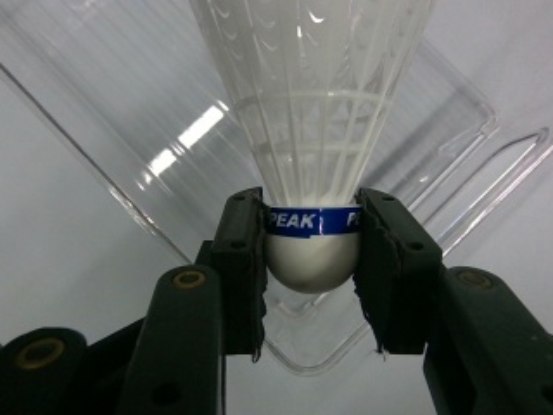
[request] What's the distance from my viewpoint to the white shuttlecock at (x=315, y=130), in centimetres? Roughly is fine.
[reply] 7 centimetres.
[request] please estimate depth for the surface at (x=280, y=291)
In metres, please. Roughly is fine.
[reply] 0.19 metres.
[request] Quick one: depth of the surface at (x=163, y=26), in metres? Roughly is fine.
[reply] 0.20 metres.
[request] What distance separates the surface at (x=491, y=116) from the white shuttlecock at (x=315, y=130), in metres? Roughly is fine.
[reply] 0.17 metres.
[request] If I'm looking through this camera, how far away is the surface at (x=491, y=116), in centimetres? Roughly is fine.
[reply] 20 centimetres.
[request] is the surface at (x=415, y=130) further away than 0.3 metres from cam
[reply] No.
